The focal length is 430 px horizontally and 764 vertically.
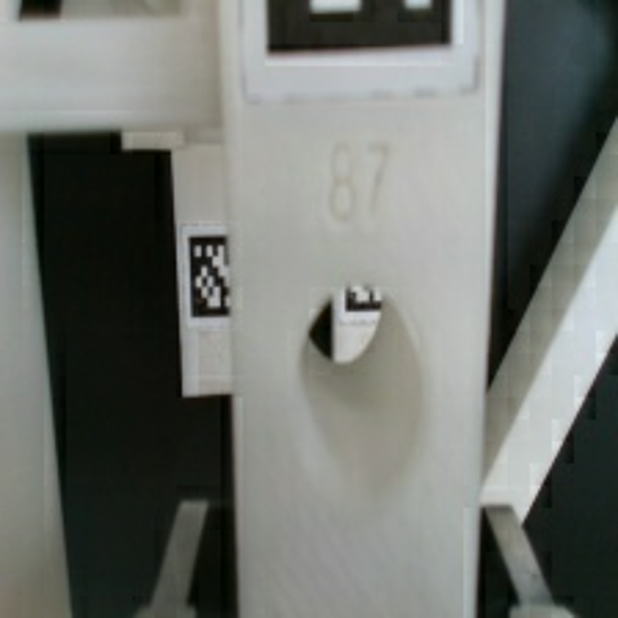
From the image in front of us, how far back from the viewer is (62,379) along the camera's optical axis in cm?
22.2

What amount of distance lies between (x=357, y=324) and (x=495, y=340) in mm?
77

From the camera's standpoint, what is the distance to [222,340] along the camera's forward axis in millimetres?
191

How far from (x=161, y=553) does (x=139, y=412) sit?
4.5 centimetres

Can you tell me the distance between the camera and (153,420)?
22.6 cm

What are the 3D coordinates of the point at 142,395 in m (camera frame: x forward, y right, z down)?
(0.224, -0.088, 0.027)

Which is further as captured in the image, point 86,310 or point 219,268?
point 86,310

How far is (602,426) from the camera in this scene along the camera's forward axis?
21.9cm

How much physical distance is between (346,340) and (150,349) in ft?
0.336

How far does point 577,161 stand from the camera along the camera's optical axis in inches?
8.14

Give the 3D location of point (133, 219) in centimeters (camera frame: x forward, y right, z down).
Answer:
(21.6, -8.9, -2.4)

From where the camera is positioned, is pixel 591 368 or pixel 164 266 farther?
pixel 164 266

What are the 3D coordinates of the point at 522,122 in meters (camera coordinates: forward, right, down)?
(0.206, 0.098, -0.048)

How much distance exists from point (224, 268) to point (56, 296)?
0.308 ft

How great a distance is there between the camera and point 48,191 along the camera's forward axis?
212 millimetres

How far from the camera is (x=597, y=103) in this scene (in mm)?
204

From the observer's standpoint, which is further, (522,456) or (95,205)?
(95,205)

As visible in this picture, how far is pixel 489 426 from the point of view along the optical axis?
0.673 ft

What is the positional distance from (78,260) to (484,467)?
0.659 ft

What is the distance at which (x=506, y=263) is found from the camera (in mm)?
213

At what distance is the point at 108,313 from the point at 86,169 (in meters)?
0.041
